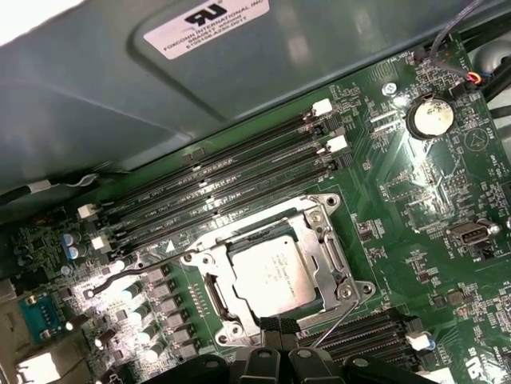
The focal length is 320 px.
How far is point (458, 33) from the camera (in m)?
0.176
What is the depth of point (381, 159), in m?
0.179
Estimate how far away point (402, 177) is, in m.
0.178
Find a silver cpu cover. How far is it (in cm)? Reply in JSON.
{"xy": [275, 262], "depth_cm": 18.3}
